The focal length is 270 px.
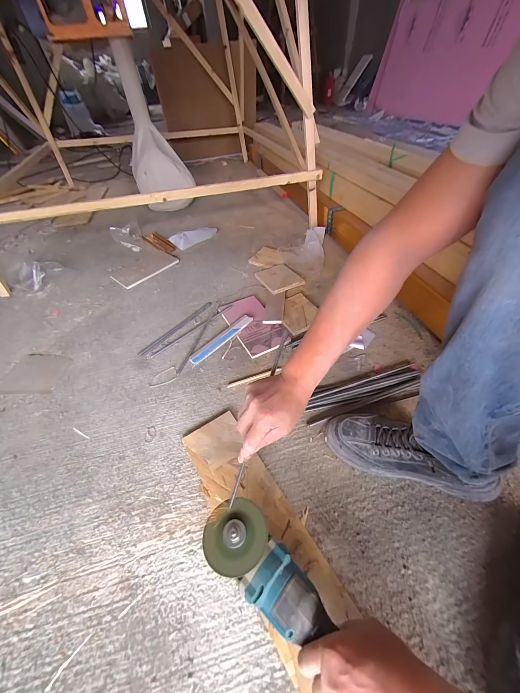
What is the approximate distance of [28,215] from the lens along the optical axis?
823 mm

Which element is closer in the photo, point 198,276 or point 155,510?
point 155,510

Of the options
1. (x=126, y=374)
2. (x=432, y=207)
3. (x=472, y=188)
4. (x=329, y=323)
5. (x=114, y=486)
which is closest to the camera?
(x=472, y=188)

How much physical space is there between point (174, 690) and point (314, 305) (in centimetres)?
74.4

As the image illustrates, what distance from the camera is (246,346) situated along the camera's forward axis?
2.218ft

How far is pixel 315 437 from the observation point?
20.42 inches

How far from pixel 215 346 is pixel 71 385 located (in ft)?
1.18

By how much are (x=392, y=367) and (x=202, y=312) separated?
0.54 metres

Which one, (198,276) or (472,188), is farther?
(198,276)

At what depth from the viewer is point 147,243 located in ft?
3.78

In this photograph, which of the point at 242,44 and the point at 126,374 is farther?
the point at 242,44

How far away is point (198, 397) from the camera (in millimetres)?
596

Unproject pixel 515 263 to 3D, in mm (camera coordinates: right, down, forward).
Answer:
(183, -59, 190)

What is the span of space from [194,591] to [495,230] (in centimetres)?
54.2

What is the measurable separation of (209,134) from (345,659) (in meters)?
2.33

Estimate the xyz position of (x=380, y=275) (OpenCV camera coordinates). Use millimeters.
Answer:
(152, -89, 334)

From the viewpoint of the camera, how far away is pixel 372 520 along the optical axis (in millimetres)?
421

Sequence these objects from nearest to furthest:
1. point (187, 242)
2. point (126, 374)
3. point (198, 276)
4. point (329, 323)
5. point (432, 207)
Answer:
point (432, 207), point (329, 323), point (126, 374), point (198, 276), point (187, 242)

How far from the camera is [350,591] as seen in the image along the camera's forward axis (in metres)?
0.37

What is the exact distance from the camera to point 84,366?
2.254 feet

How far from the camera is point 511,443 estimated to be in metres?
0.32

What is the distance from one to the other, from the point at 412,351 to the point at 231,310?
1.608 ft

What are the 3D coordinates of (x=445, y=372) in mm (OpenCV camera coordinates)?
(195, 27, 278)
